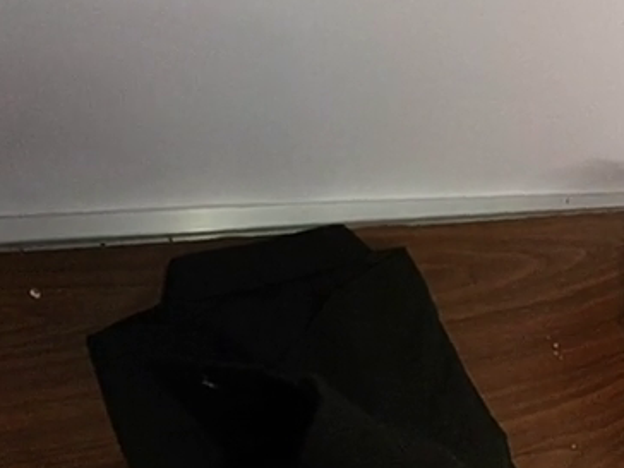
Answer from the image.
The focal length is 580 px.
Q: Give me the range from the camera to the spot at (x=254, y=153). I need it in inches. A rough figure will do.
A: 17 inches
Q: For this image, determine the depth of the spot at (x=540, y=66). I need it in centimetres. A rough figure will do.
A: 41 centimetres
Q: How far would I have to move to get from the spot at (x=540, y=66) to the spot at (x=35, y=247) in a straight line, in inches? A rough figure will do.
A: 16 inches
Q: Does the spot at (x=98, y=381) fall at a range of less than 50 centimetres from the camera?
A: yes
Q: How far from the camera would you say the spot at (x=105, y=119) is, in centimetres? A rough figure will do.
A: 35 centimetres
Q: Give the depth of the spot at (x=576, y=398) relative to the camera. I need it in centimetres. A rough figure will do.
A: 48 centimetres
